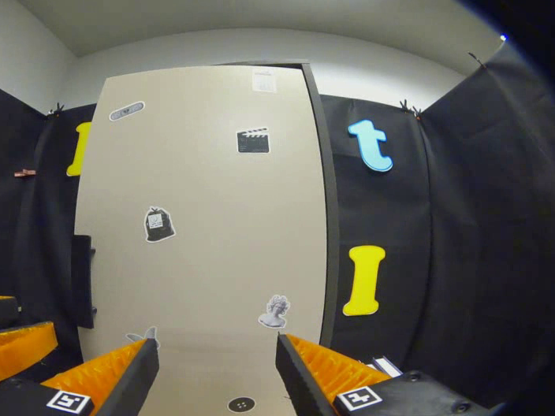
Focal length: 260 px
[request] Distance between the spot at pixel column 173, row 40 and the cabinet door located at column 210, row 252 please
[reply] 65.9 inches
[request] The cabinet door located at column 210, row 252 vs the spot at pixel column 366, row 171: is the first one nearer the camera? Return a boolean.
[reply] true
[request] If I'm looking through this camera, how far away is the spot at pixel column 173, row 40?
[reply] 47.6 inches
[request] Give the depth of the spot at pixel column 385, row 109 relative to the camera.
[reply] 38.9 inches
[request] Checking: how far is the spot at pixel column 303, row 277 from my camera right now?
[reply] 11.0 inches
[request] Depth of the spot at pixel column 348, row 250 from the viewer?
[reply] 32.9 inches
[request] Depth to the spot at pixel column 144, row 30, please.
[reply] 45.0 inches
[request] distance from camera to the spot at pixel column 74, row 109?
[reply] 32.3 inches
